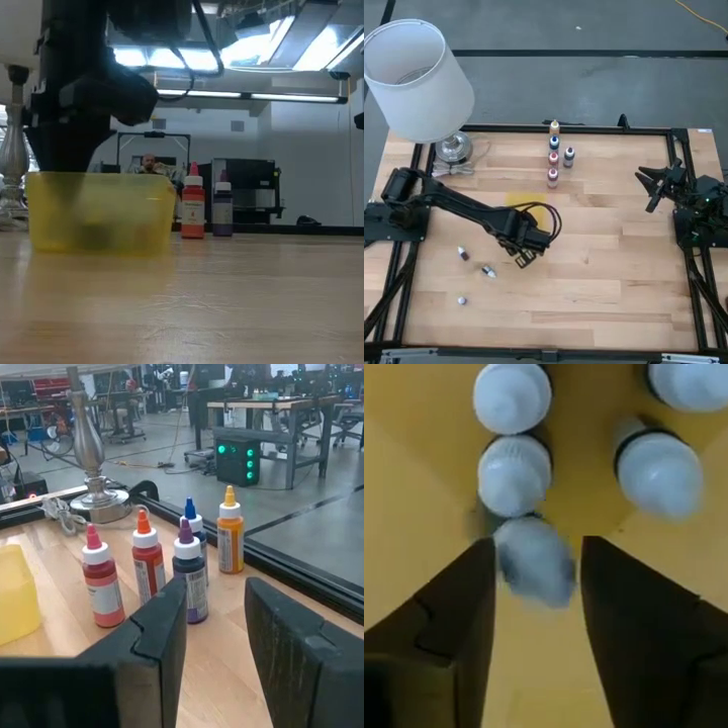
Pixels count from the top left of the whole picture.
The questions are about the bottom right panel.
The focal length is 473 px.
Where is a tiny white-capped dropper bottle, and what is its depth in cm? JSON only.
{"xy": [530, 559], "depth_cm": 10.9}
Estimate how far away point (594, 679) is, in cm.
16.5
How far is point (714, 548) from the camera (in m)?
0.144
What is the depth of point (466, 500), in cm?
15.2
